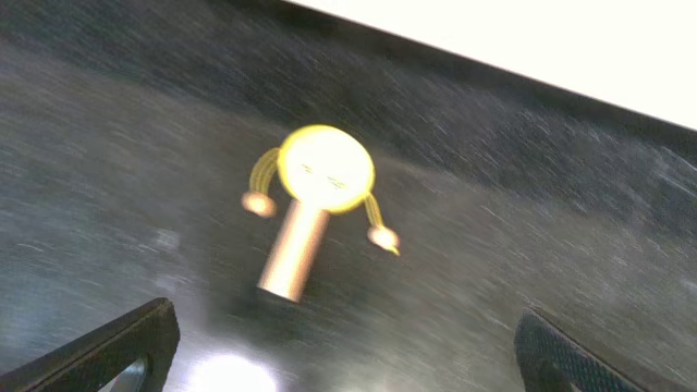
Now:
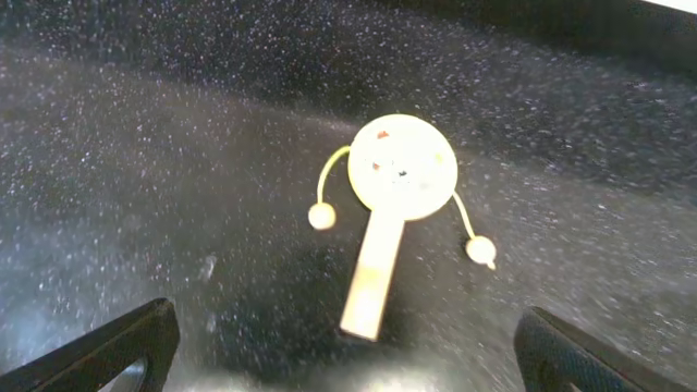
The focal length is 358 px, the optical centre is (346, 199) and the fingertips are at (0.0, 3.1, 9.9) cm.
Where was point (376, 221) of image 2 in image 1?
[301, 209]
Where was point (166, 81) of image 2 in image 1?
[143, 89]
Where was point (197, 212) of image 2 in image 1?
[158, 194]
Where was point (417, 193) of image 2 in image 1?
[337, 191]
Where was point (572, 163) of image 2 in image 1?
[467, 174]
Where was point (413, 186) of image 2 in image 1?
[334, 185]
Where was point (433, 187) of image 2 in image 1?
[351, 188]
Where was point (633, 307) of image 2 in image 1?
[502, 288]
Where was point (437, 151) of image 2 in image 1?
[355, 158]
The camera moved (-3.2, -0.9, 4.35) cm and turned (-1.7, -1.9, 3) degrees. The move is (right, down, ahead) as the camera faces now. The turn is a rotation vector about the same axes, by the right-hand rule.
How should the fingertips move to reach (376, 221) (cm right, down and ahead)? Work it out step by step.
Same point in image 1: (301, 209)
Lens distortion: small
Without the rotation = (301, 209) rotated by (1.7, 1.9, -3) degrees = (313, 200)
Disparity in x = 313 - 376 = -63 px
Pixels from centre = 313 - 346 = -33 px
Depth = (focal length * move right - pixels from centre * move ahead) / disparity = (358 * (-3.2) - (-33) * 4.35) / (-63) = (-1145.6 - (-143.55)) / (-63) = -1002.05 / (-63) = 15.9 cm
Right of the camera = (x - centre x) * depth / focal length = (376 - 346) * 15.9 / 358 = 1.3 cm
Down from the camera = (y - centre y) * depth / focal length = (221 - 199) * 15.9 / 358 = 1.0 cm
From the fingertips = (right, down, depth) - fingertips = (1.3, 1.0, 15.9) - (0.0, 3.1, 9.9) = (1.3, -2.1, 6.0) cm
Between the fingers? no
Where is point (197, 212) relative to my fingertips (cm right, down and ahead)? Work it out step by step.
Same point in image 1: (158, 194)
Lens distortion: small, but the shift is too small to rely on once the turn is undone
Depth by eye ~ 16.1 cm
Right of the camera = (x - centre x) * depth / focal length = (197 - 346) * 16.1 / 358 = -6.7 cm
Down from the camera = (y - centre y) * depth / focal length = (212 - 199) * 16.1 / 358 = 0.6 cm
From the fingertips = (right, down, depth) - fingertips = (-6.7, 0.6, 16.1) - (0.0, 3.1, 9.9) = (-6.7, -2.5, 6.2) cm
Between the fingers? no
